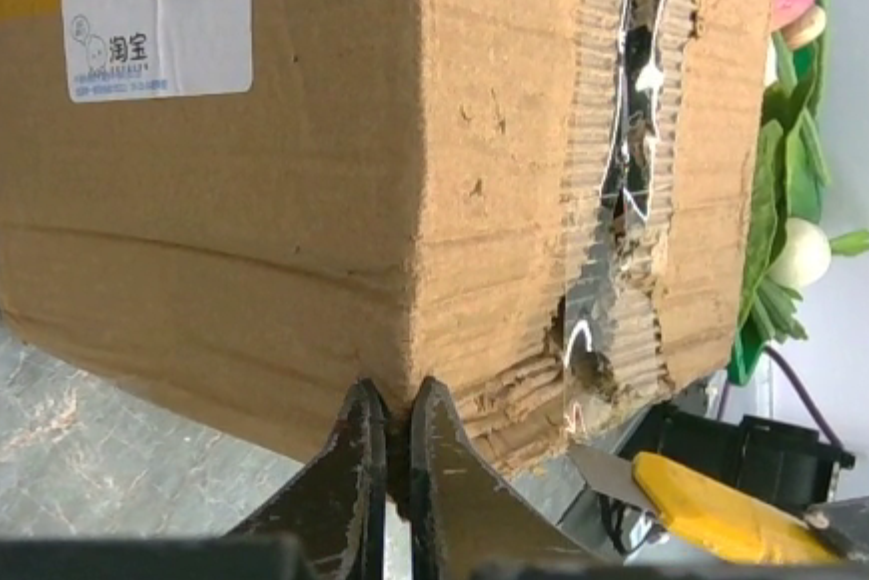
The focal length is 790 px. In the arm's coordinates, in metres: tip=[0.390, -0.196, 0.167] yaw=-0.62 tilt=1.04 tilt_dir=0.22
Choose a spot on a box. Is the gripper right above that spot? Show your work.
Box: pixel (300, 117)
Where the gripper would land: (36, 307)
Gap right in the picture ≈ -0.014 m (measured in the arm's xy plane; from this camera angle, the point appears right of the landing spot)
Gap up in the picture ≈ 0.052 m
Picture right, in the arm's axes = (cos(yaw), sin(yaw)) = (cos(-0.62), sin(-0.62)) = (0.814, -0.581)
Picture up, in the arm's axes = (-sin(yaw), cos(yaw)) = (0.581, 0.814)
Move = gap right · picture right + gap up · picture up = -0.014 · (0.814, -0.581) + 0.052 · (0.581, 0.814) = (0.019, 0.050) m
Goal = tip + move = (0.390, -0.196) + (0.019, 0.050) = (0.409, -0.146) m
Distance to move = √(0.019² + 0.050²) = 0.053 m
Lined up (within 0.02 m)? 0.053 ≥ 0.02, so no
